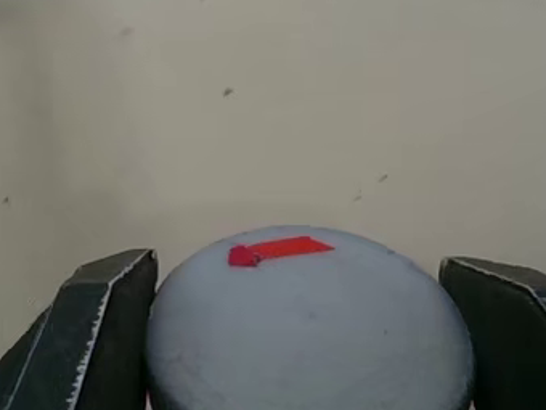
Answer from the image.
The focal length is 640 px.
The surface at [214, 258] and the lid at pixel [307, 356] sit about 2.4 centimeters from each other.
Between the surface at [113, 57] and the lid at pixel [307, 356], the object deeper in the scene is the surface at [113, 57].
Depth-wise, of the surface at [118, 97] and the surface at [310, 274], the nearer is the surface at [310, 274].
